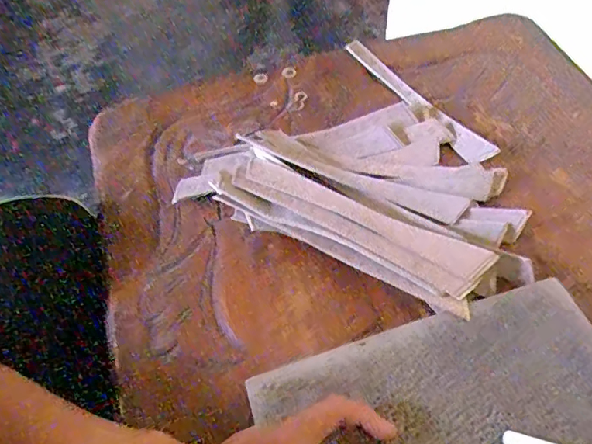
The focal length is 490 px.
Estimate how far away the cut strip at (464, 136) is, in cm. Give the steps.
Edges: (344, 48), (489, 159)
Physical span ≈ 16.2 cm
Span in the image = sqrt((489 - 344)^2 + (159 - 48)^2) = 183 px
Distance = focal length * physical span / span in the image = 490 * 16.2 / 183 = 43.4 cm
